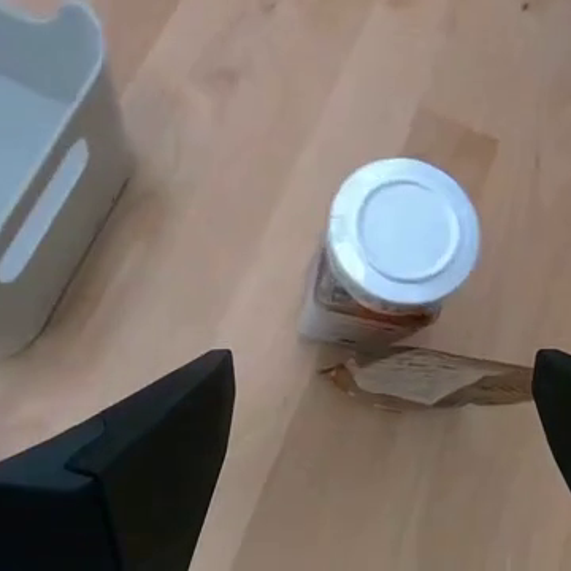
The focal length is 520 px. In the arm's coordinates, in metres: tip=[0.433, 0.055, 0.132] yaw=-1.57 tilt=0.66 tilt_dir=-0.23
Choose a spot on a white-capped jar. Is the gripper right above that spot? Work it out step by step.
White-capped jar: at (398, 252)
Where the gripper would land: (308, 414)
Offset right in the image ~ 0.012 m
Offset up in the image ~ 0.038 m
Image right, in the arm's axes = (cos(yaw), sin(yaw)) = (cos(-1.57), sin(-1.57)) = (0.001, -1.000)
Image up, in the arm's axes = (-sin(yaw), cos(yaw)) = (1.000, 0.001)
Move = offset right * image right + offset up * image up = 0.012 * (0.001, -1.000) + 0.038 * (1.000, 0.001) = (0.038, -0.012) m
Goal = tip + move = (0.433, 0.055) + (0.038, -0.012) = (0.471, 0.043) m
Length of the move = sqrt(0.038**2 + (-0.012)**2) = 0.040 m
Lined up (within 0.02 m)? 0.040 >= 0.02, so no
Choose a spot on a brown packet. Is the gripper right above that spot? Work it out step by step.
Brown packet: at (398, 378)
Where the gripper would land: (308, 414)
Offset right in the image ~ 0.022 m
Offset up in the image ~ 0.008 m
Image right, in the arm's axes = (cos(yaw), sin(yaw)) = (cos(-1.57), sin(-1.57)) = (0.001, -1.000)
Image up, in the arm's axes = (-sin(yaw), cos(yaw)) = (1.000, 0.001)
Move = offset right * image right + offset up * image up = 0.022 * (0.001, -1.000) + 0.008 * (1.000, 0.001) = (0.008, -0.022) m
Goal = tip + move = (0.433, 0.055) + (0.008, -0.022) = (0.441, 0.033) m
Length of the move = sqrt(0.008**2 + (-0.022)**2) = 0.023 m
Lined up (within 0.02 m)? 0.023 >= 0.02, so no
